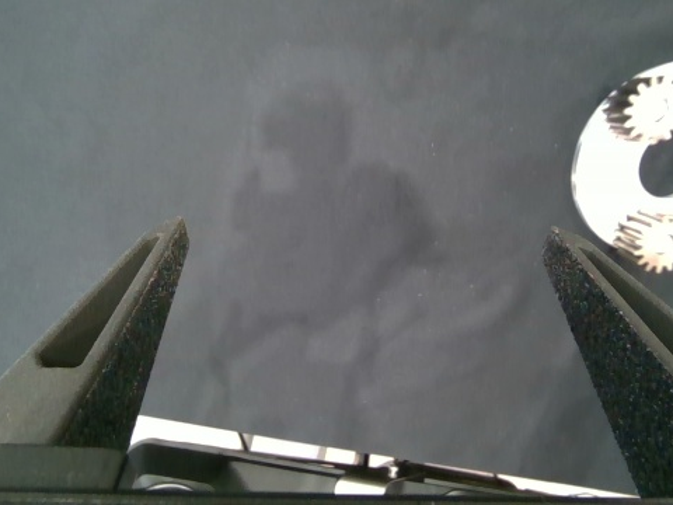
[request] How far away does pixel 530,201 sit from the point where this was shot?
[A] 13.6 inches [B] 2.1 inches [C] 7.3 inches [D] 3.9 inches
[reply] [A] 13.6 inches
[request] From the camera's point of view, is the disc located at 609,169 more than 28 inches away?
[A] No [B] Yes
[reply] [A] No
[request] What's the distance to pixel 560,56 from the camera position?
[A] 12.4 inches [B] 18.5 inches
[reply] [A] 12.4 inches
[request] Which one is deeper in the image, pixel 181,135 or pixel 522,460?
[A] pixel 181,135 [B] pixel 522,460
[reply] [B] pixel 522,460
[request] Give me the depth of pixel 167,138.
[A] 9.0 inches [B] 12.8 inches
[reply] [B] 12.8 inches
[request] Tell me the distance between the camera and pixel 187,147.
[A] 12.9 inches [B] 5.9 inches [C] 2.7 inches [D] 28.2 inches
[reply] [A] 12.9 inches
[request] Estimate the distance between the camera and pixel 488,358.
[A] 33.2 inches [B] 15.1 inches
[reply] [B] 15.1 inches
[request] What's the spatial distance between the disc located at 609,169 and pixel 522,460?
[A] 22.7 inches [B] 10.5 inches
[reply] [B] 10.5 inches
